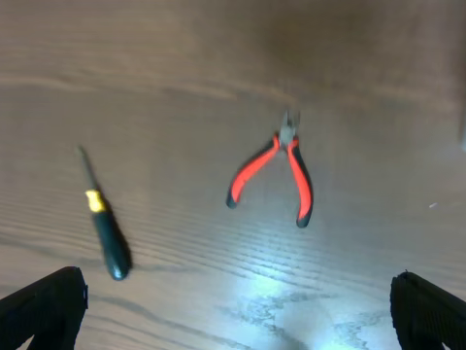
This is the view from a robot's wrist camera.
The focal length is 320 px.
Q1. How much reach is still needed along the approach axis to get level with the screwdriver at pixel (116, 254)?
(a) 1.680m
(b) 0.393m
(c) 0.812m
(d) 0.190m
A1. d

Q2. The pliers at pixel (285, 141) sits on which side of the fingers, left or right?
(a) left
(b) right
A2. b

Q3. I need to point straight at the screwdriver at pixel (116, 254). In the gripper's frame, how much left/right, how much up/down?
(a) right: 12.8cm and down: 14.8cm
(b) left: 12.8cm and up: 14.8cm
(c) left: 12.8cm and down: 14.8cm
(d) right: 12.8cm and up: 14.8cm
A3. c

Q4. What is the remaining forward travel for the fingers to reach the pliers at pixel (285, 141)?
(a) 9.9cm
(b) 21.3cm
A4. b

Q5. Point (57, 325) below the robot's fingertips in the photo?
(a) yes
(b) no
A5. a

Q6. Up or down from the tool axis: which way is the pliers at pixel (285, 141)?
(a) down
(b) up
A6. a

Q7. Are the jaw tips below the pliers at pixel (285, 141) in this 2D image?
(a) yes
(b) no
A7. a

